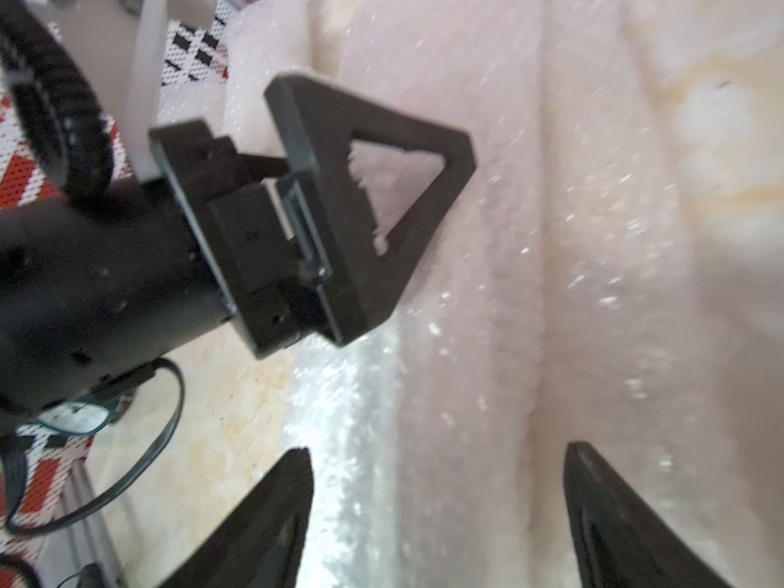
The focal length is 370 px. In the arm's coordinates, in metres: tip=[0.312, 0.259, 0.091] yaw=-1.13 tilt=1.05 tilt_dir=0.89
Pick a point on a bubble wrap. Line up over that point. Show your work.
Bubble wrap: at (266, 34)
Spot straight below the gripper: (552, 469)
Error right in the image ≈ -0.219 m
Error up in the image ≈ 0.356 m
Image right, in the arm's axes = (cos(yaw), sin(yaw)) = (cos(-1.13), sin(-1.13)) = (0.427, -0.904)
Image up, in the arm's axes = (-sin(yaw), cos(yaw)) = (0.904, 0.427)
Move = error right * image right + error up * image up = -0.219 * (0.427, -0.904) + 0.356 * (0.904, 0.427) = (0.228, 0.350) m
Goal = tip + move = (0.312, 0.259) + (0.228, 0.350) = (0.540, 0.609) m
Length of the move = sqrt(0.228^2 + 0.350^2) = 0.418 m
Already lined up (within 0.02 m)? 0.418 >= 0.02, so no
